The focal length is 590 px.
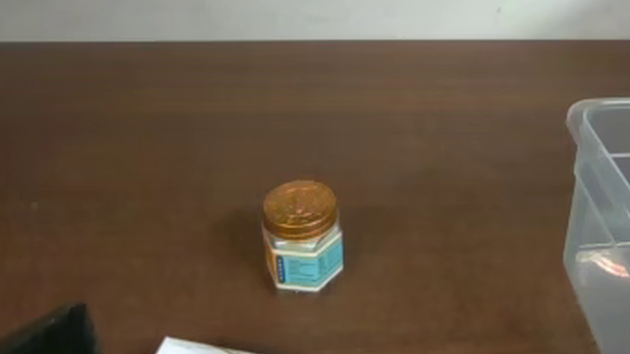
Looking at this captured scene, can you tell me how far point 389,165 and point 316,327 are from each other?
152 mm

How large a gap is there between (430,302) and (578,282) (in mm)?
82

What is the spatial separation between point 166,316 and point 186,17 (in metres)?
0.384

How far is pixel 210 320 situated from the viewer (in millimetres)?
324

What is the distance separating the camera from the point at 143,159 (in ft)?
1.488

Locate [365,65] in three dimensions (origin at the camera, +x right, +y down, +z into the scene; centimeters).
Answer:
(5.0, -10.8, 56.4)

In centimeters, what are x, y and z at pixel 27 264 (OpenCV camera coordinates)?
(-16.5, 5.0, 36.9)

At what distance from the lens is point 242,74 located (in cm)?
56.1

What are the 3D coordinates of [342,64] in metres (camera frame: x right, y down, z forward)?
(0.027, -0.111, 0.570)

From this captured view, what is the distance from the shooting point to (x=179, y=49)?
61.6 cm

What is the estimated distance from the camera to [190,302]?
0.335 m

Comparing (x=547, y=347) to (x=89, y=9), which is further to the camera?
(x=89, y=9)

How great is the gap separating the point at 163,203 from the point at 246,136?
0.304 feet

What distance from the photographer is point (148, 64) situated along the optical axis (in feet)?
1.934

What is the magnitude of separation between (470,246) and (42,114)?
373mm

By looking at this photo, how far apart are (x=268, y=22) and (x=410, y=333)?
408 millimetres

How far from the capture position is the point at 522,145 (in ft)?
1.437

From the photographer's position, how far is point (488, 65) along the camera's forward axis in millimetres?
551

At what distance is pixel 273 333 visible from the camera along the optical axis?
0.314 metres

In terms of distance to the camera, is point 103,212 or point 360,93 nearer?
point 103,212

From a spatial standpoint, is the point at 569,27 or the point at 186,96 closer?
the point at 186,96

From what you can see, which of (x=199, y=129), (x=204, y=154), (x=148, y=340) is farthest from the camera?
(x=199, y=129)

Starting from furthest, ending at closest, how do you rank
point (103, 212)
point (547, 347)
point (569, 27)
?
point (569, 27) > point (103, 212) > point (547, 347)
